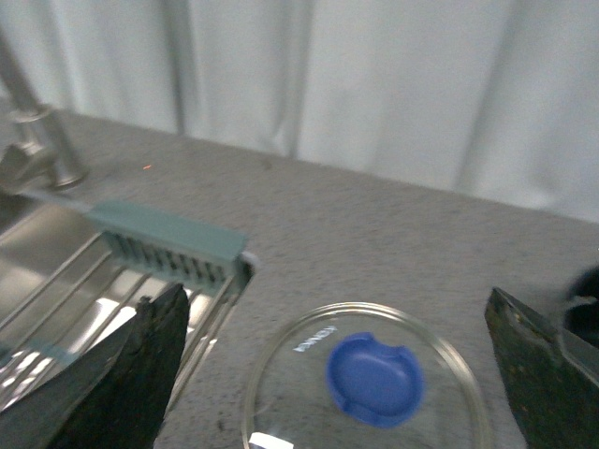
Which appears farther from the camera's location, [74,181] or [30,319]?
[74,181]

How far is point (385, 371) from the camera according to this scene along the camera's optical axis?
232 mm

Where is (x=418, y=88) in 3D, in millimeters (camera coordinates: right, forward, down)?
(122, 378, -145)

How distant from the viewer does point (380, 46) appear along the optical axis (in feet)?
1.210

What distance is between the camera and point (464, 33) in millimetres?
332

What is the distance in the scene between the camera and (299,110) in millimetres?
463

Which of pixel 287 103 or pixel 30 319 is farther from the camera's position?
pixel 287 103

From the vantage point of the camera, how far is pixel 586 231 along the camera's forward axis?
0.394 meters

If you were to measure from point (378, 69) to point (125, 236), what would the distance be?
1.071ft

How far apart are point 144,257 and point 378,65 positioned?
0.334 metres

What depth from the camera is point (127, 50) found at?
0.478 m

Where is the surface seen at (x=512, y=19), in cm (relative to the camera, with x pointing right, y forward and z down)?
(18.8, 32.6, -18.6)

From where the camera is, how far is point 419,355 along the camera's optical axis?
29.1cm

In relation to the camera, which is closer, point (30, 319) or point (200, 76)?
point (30, 319)

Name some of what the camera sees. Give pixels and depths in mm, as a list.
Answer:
- lid [365,383]: 229 mm
- green-edged drain rack [168,249]: 398 mm
- faucet [42,139]: 420 mm

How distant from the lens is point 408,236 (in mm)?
392

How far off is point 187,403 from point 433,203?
12.87 inches

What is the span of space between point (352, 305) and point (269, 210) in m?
0.156
